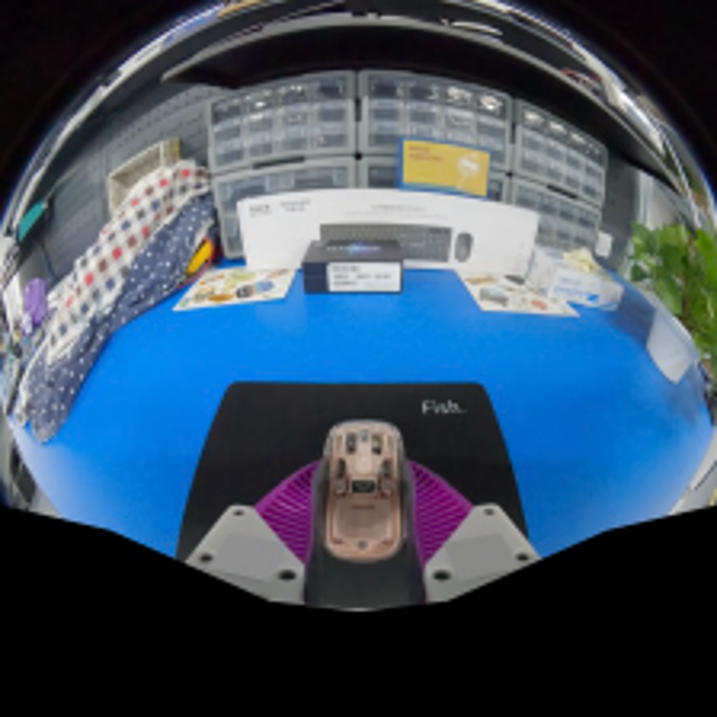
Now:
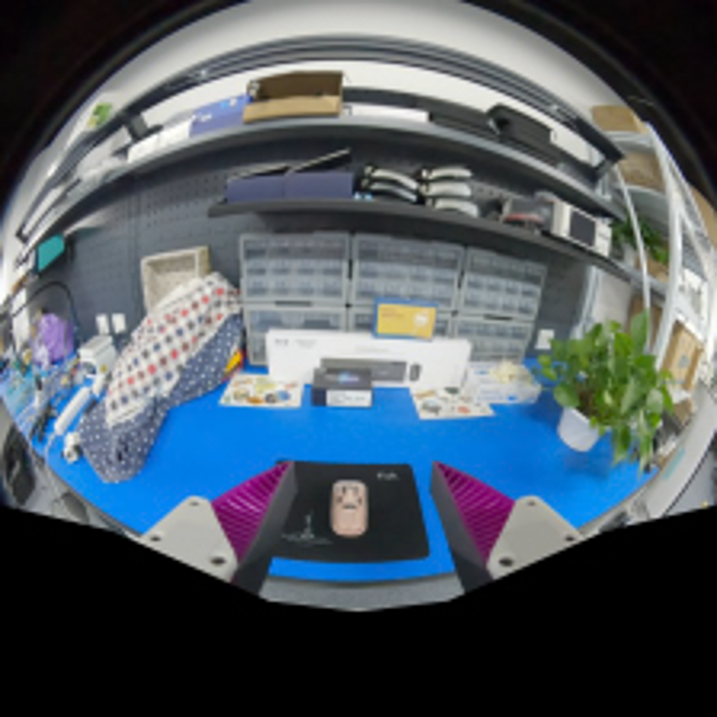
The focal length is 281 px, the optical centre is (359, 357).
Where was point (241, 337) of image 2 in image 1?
[212, 223]
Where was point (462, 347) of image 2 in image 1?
[527, 216]
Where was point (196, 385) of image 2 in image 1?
[147, 291]
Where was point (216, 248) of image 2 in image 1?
[187, 137]
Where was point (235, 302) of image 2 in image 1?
[205, 183]
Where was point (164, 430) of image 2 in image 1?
[101, 358]
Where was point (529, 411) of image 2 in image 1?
[612, 319]
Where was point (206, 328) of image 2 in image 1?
[164, 217]
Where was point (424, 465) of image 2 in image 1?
[502, 388]
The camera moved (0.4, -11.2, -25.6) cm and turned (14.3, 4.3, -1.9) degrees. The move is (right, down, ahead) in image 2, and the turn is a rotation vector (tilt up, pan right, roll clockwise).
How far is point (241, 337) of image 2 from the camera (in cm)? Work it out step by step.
Match in image 1: (212, 223)
Lens distortion: too large to triangulate
Estimated depth ≈ 76.6 cm
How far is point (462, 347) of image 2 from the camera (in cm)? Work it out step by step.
Match in image 1: (527, 216)
Lens distortion: too large to triangulate
Estimated depth ≈ 72.0 cm
